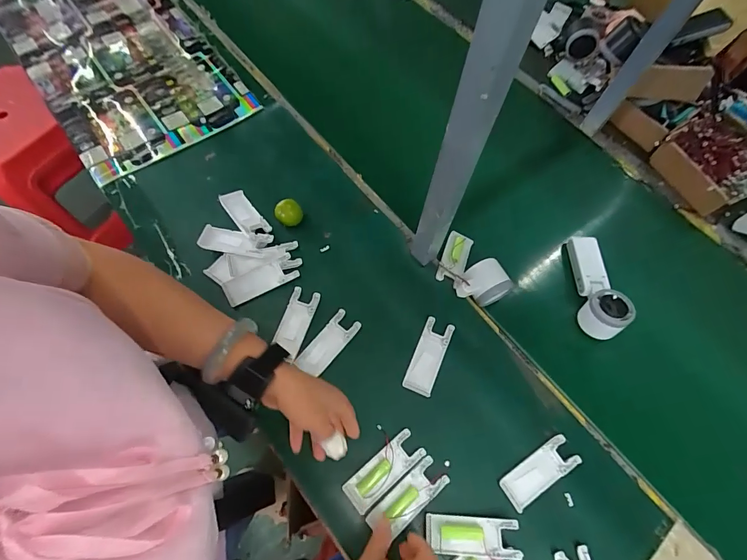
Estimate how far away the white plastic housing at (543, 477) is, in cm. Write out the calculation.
Edge pixels: (514, 508), (579, 455)
True span: about 10.6 cm
Span in pixels = sqrt((579 - 514)^2 + (508 - 455)^2) = 84 px
Focal length: about 390 px
Depth = focal length * true span / span in pixels = 390 * 10.6 / 84 = 49.2 cm
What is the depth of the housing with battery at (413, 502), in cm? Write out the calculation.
Edge pixels: (433, 459), (368, 526)
True span: about 11.1 cm
Span in pixels = sqrt((433 - 368)^2 + (526 - 459)^2) = 93 px
Depth = focal length * true span / span in pixels = 390 * 11.1 / 93 = 46.5 cm
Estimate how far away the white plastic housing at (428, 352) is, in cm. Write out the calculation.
Edge pixels: (435, 318), (407, 389)
True span: about 10.7 cm
Span in pixels = sqrt((435 - 407)^2 + (389 - 318)^2) = 76 px
Depth = focal length * true span / span in pixels = 390 * 10.7 / 76 = 54.9 cm
